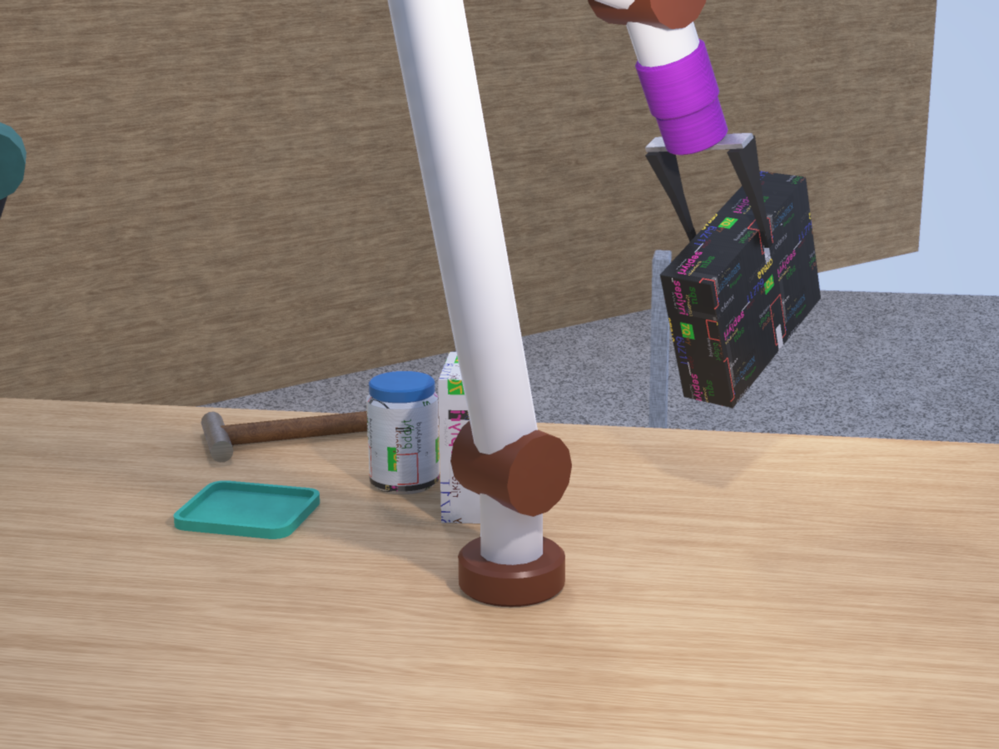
(1) What's the depth of the box at (741, 290) in this frame in m? No need to be exact. Leave out the unit.
Solution: 1.5
(2) Say the depth of the spot at pixel (767, 161). Give it in m. No need to be exact. Leave out the unit.
Solution: 6.1
(3) how about the jar at (403, 432), is it farther than 2 m from the camera
True or false?
Solution: false
